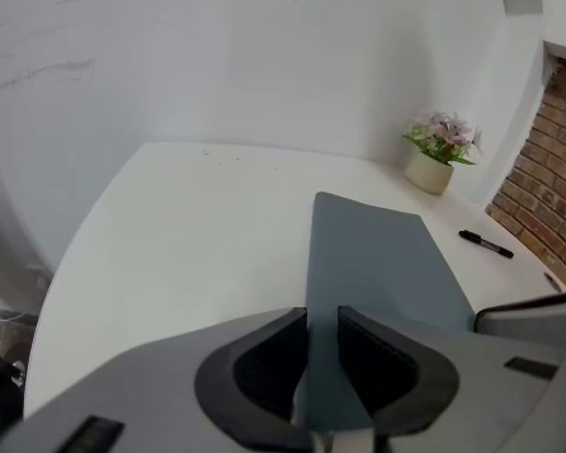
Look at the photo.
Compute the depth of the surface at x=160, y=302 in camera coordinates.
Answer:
About 12.0 centimetres.
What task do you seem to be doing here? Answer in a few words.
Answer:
Handling a flat object on a table
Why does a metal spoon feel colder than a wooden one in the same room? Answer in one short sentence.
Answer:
Metal conducts heat away from your hand faster than wood does.
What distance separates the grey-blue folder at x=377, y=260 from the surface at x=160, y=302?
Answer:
I get 16.9 centimetres.
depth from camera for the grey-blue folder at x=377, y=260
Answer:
Somewhere near 15.4 centimetres.
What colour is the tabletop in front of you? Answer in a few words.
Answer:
White
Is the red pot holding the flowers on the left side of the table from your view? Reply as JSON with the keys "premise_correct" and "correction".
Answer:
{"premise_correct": false, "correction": "The pot holding the flowers is cream-coloured, not red, and it is on the right side."}
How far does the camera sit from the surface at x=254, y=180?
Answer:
It's 26.3 centimetres away.
